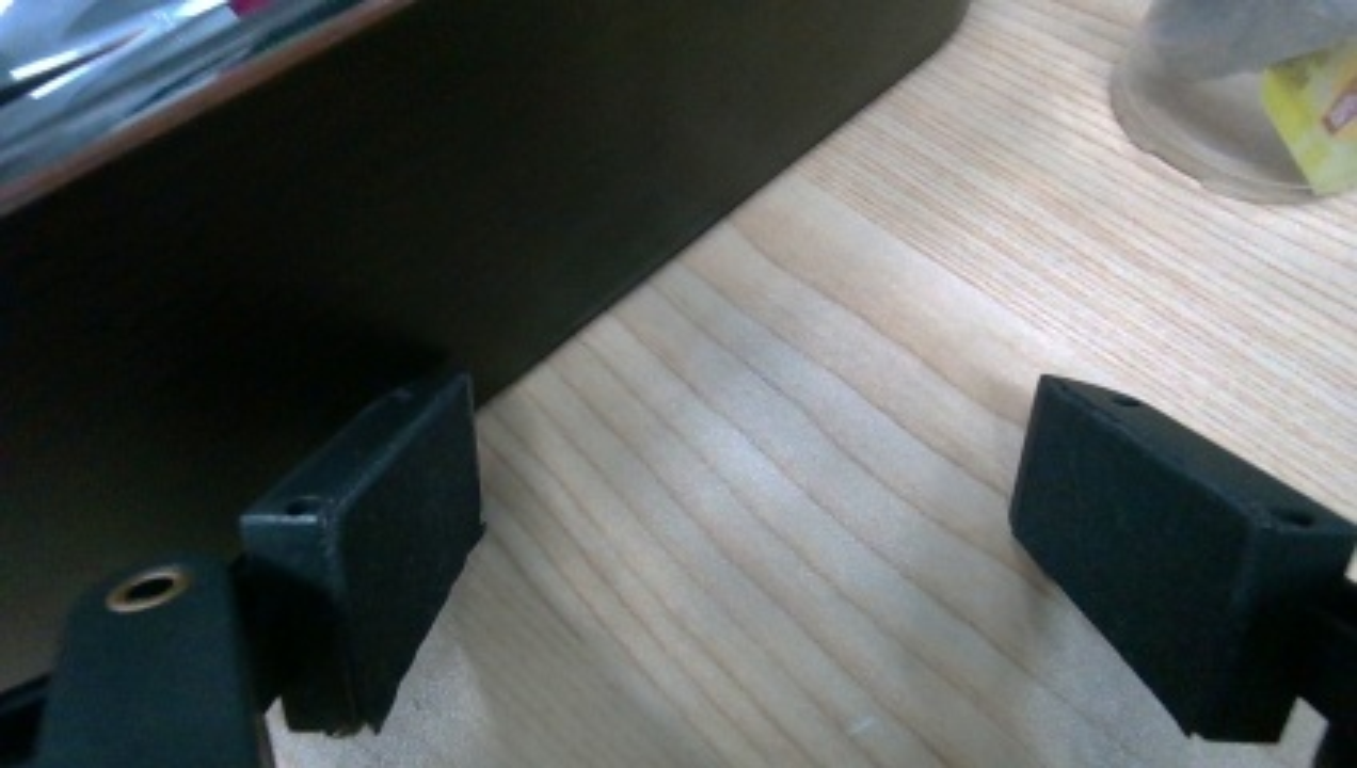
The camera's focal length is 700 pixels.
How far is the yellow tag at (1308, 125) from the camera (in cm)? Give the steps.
True span ≈ 2.2 cm
Edge pixels: (1308, 56), (1308, 180)
Span in pixels = 180 - 56 = 124 px
Distance = focal length · true span / span in pixels = 700 · 2.2 / 124 = 12.4 cm
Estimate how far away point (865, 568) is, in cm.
9.9
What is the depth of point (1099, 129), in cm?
13.9
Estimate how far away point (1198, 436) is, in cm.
7.2
